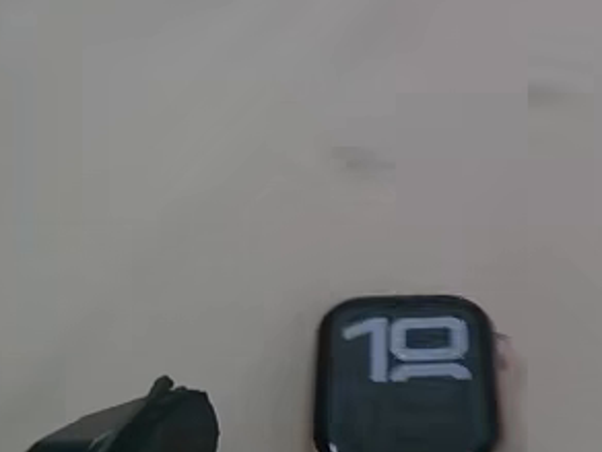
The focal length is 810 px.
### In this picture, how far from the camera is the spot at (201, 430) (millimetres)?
98 millimetres

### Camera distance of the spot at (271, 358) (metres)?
0.160 metres

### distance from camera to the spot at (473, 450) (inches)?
5.1 inches

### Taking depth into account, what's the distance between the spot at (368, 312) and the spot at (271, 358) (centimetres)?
2.3 centimetres

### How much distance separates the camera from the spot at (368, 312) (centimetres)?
15.1 centimetres

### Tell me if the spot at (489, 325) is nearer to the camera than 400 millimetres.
yes

